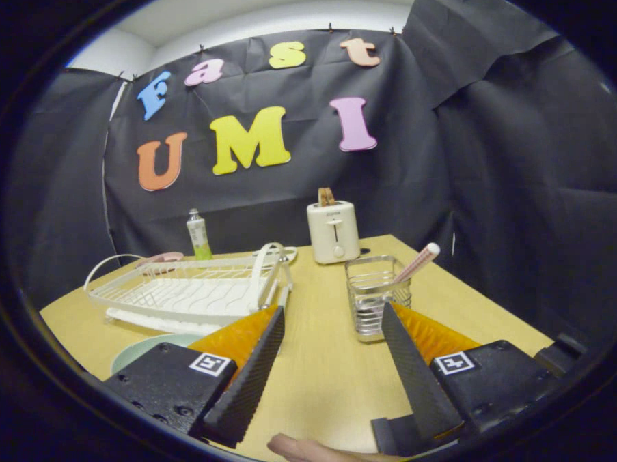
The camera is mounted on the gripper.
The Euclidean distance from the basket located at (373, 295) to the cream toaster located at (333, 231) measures 0.33 metres.
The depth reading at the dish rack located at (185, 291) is 0.38 metres.
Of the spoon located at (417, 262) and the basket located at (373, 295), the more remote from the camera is the basket.
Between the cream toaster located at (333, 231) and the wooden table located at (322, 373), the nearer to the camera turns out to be the wooden table.
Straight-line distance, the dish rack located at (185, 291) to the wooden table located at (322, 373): 0.38 metres.
